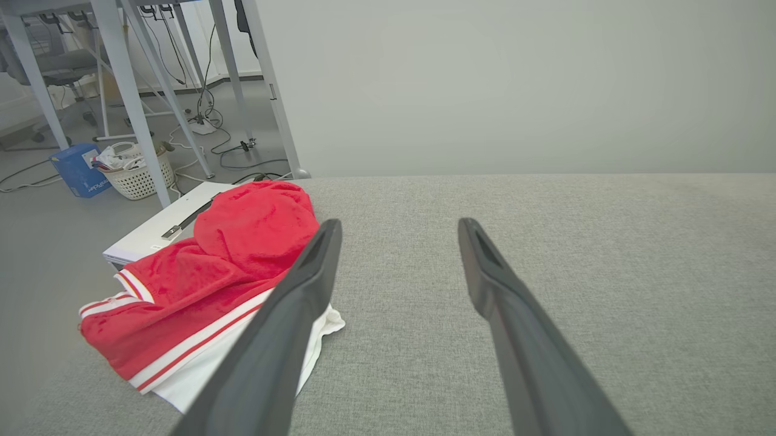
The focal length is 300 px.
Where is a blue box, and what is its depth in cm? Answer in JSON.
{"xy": [87, 182], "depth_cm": 120.7}
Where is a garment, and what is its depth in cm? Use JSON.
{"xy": [200, 285], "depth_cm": 25.8}
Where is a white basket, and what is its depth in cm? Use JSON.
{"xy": [133, 183], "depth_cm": 114.7}
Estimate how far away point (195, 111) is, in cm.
207.5
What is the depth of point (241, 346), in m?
0.061
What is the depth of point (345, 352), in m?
0.236
